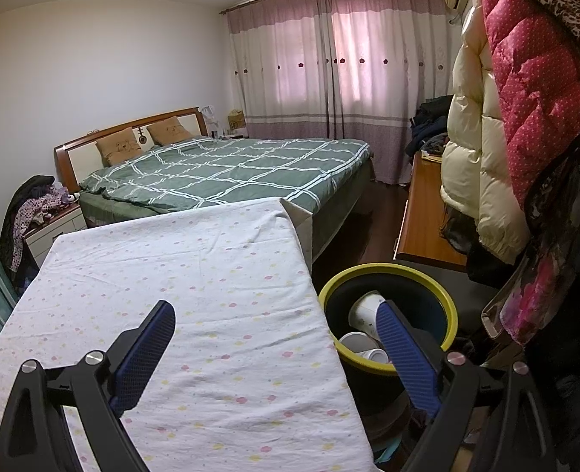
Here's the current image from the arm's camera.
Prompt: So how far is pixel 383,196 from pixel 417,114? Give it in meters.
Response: 1.03 m

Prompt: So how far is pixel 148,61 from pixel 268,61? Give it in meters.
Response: 1.56 m

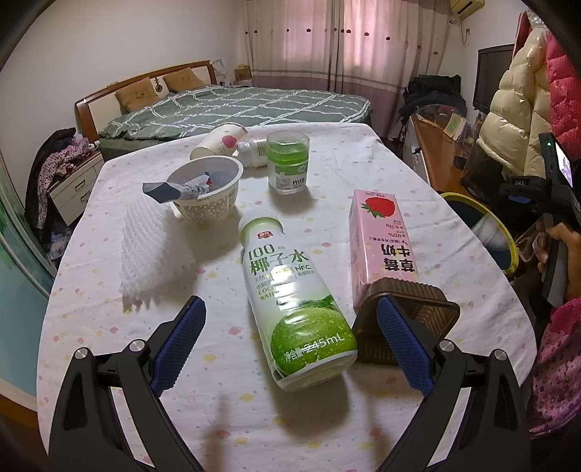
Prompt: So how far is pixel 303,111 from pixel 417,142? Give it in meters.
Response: 0.80 m

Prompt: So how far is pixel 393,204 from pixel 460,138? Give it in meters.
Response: 1.69 m

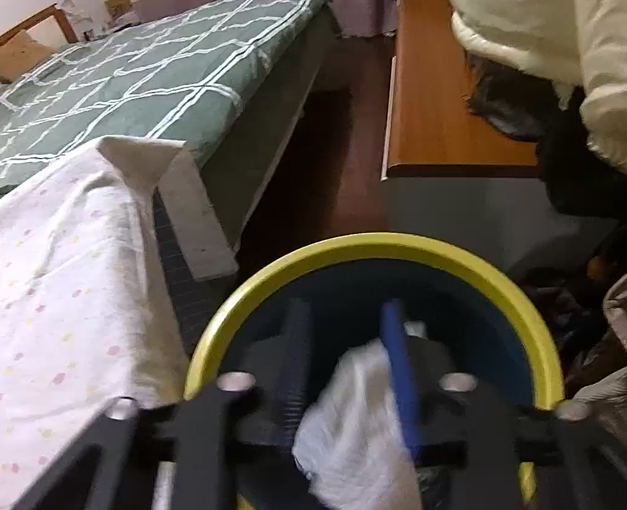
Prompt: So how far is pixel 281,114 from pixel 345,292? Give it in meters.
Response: 1.08 m

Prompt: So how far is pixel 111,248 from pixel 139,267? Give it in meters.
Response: 0.03 m

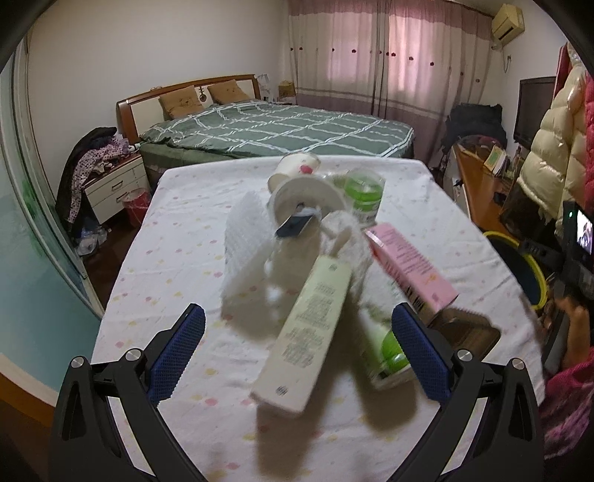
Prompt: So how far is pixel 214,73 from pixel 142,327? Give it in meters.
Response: 2.97 m

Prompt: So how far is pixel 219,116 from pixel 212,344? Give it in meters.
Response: 2.22 m

